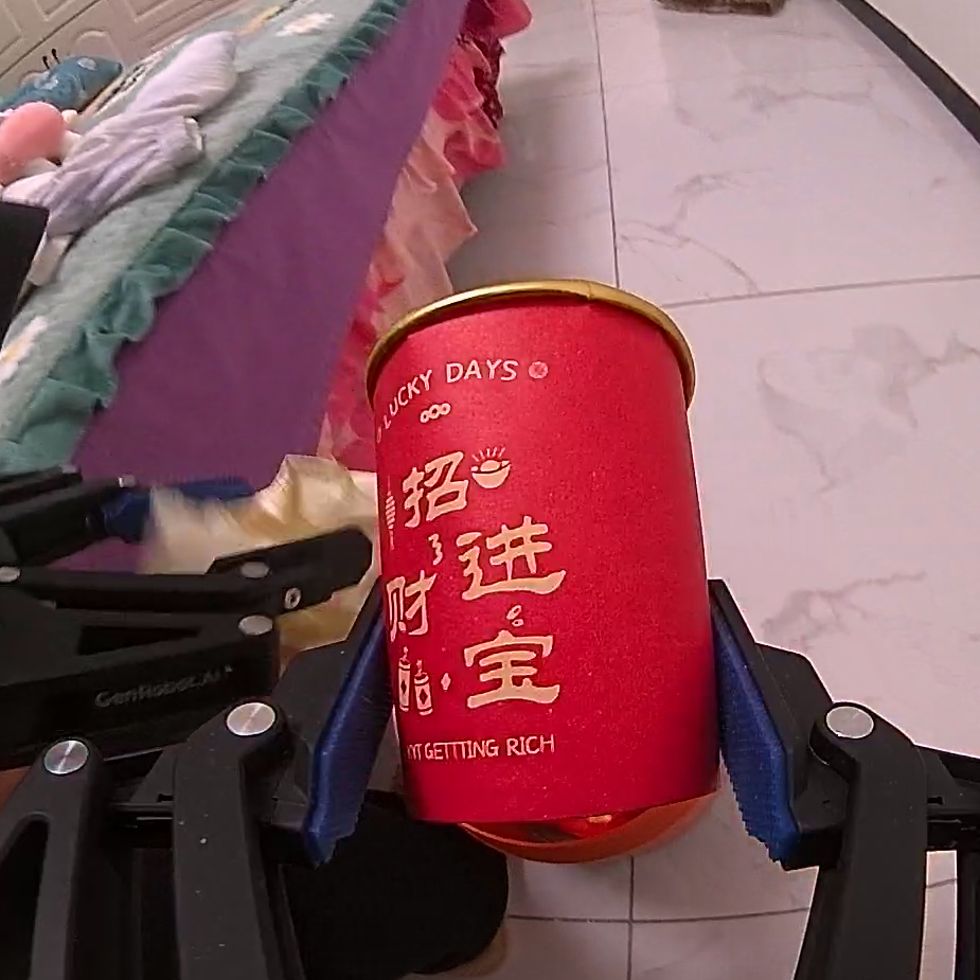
What's the actual width across the red paper cup at <540, 528>? Report lengths in m. Round it. Answer in JSON. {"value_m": 0.05}
Tell me the distance between the camera and the red paper cup at <540, 528>. Report lengths in m. Round it. Answer in JSON. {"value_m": 0.09}
